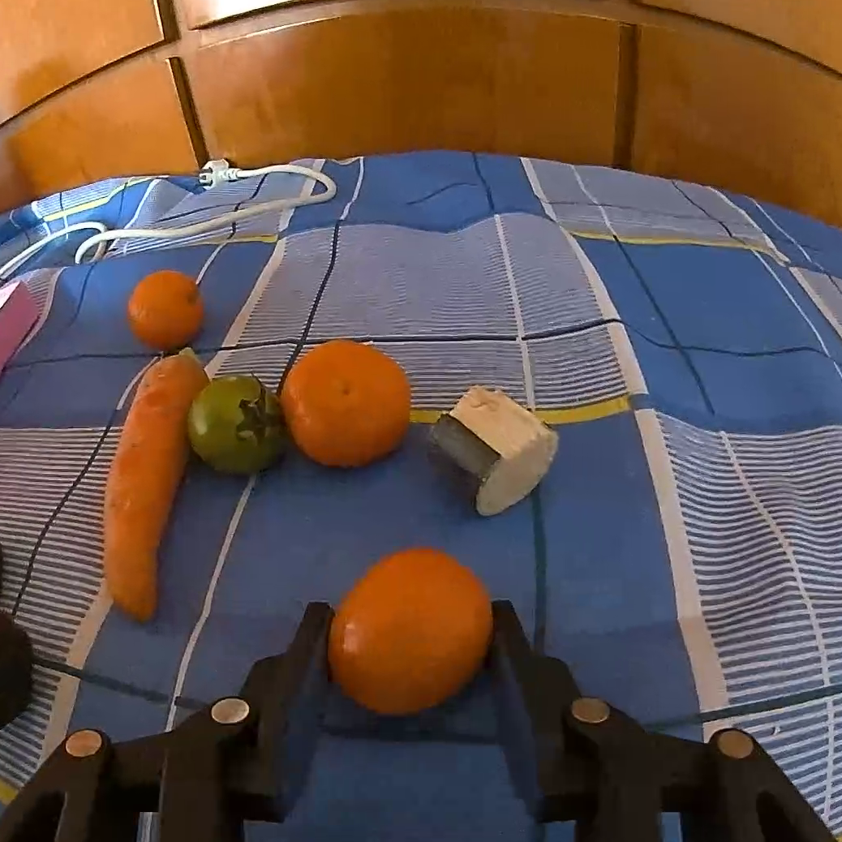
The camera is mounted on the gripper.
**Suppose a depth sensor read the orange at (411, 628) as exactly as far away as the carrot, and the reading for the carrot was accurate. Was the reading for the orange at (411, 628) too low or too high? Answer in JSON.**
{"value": "too high"}

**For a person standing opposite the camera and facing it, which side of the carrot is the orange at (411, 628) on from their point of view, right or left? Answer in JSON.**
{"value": "left"}

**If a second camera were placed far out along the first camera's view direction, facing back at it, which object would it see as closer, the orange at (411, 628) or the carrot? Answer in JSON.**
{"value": "the carrot"}

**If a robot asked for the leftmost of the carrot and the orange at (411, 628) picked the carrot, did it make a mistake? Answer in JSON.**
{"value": "no"}

